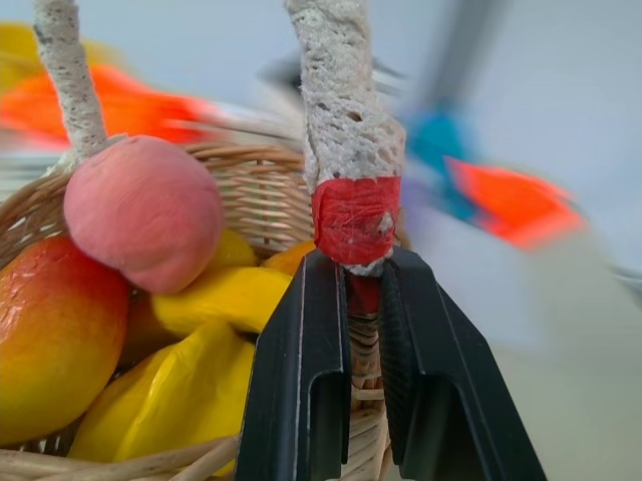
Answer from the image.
Q: Now find how far point (29, 382) is from the orange-red mango at (51, 331). Report lengths in centimeters. If something is missing from the image, reply 'n/a'.
A: Around 1.7 cm.
Q: I'm trying to tell which is farther from the camera, point (450, 338) or point (277, 238).
A: Point (277, 238).
Q: Would you say point (454, 313) sits under 11 cm away from the camera? Answer yes or no.
A: Yes.
Q: How far does the camera sit from the red tape? Report lengths in centimeters. If something is missing from the image, reply 'n/a'.
A: Around 7.4 cm.
